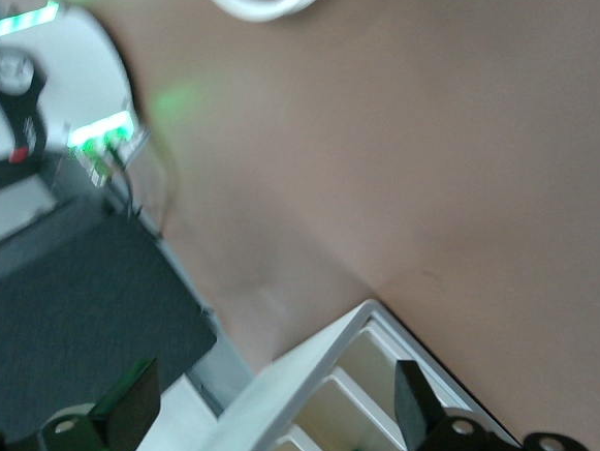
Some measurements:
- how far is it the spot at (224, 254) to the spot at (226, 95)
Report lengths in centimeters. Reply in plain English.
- My estimate is 25.8 centimetres.
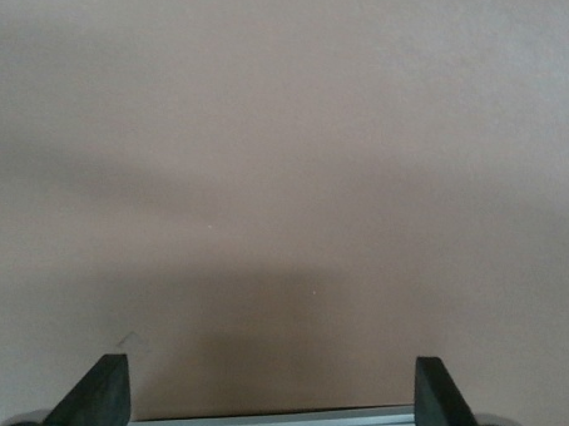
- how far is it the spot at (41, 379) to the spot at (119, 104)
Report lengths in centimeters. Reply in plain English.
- My estimate is 24.0 centimetres.
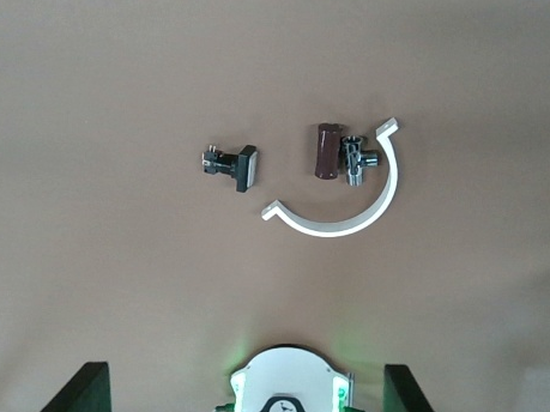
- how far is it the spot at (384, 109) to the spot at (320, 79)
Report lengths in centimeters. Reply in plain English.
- My estimate is 8.0 centimetres.
